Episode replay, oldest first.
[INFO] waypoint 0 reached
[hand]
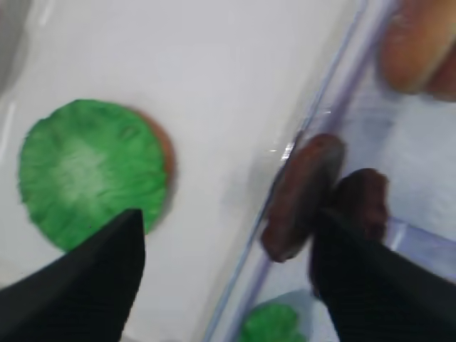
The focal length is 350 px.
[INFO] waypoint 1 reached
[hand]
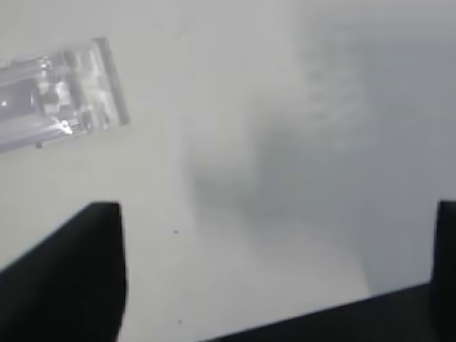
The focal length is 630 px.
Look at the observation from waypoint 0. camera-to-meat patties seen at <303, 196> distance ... 20.8 centimeters
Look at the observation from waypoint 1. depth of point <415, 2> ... 26.3 centimeters
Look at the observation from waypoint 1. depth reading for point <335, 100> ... 26.7 centimeters
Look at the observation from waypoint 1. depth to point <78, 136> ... 27.4 centimeters
